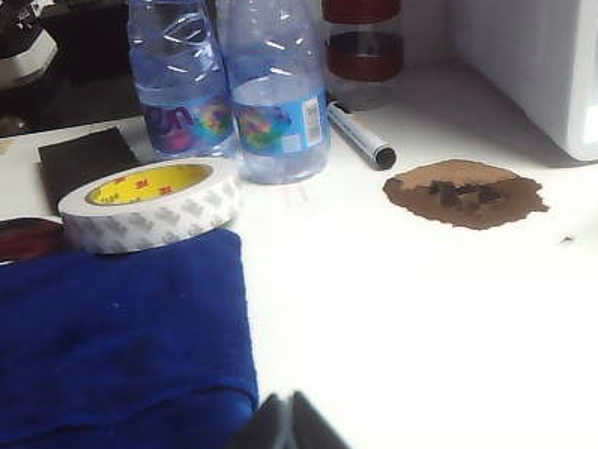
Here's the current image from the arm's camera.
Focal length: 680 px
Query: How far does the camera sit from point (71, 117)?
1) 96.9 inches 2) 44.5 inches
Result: 1
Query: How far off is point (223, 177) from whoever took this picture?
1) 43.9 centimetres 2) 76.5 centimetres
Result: 1
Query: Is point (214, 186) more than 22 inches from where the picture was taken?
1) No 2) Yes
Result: 1
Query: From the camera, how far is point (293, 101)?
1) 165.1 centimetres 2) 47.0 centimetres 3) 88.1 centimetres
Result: 2
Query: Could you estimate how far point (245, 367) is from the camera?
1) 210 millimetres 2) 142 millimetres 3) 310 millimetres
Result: 3
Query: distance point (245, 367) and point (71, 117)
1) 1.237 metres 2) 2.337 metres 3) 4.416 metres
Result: 2
